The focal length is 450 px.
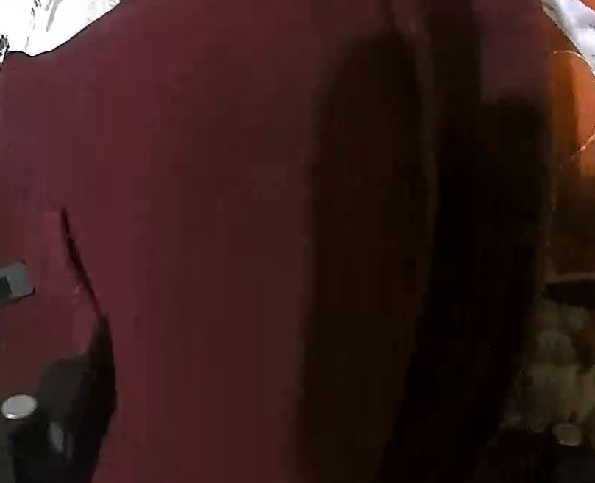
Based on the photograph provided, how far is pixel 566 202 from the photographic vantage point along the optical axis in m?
0.076

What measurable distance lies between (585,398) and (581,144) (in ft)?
0.166

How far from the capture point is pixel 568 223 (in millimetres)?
76

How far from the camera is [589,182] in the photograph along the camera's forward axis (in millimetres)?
73

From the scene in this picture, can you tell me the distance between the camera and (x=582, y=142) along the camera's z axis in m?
0.073

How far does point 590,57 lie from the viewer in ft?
0.227

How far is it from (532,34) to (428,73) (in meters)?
0.022

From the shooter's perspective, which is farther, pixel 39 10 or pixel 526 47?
pixel 39 10

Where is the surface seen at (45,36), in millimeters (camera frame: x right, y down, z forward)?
(-244, -203, 361)

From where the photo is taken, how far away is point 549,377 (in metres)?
0.082

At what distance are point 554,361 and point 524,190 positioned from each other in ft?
0.124

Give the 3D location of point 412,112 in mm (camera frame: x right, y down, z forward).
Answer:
(20, -21, 73)

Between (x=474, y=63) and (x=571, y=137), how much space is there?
0.081 feet

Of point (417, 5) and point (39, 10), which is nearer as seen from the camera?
point (417, 5)

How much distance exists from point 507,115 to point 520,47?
13 mm

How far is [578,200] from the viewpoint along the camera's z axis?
7.5cm

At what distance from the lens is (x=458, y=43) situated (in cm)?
7.1

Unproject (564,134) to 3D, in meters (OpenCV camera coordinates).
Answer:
(0.053, -0.019, 0.075)

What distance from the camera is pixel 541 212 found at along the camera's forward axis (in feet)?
0.232
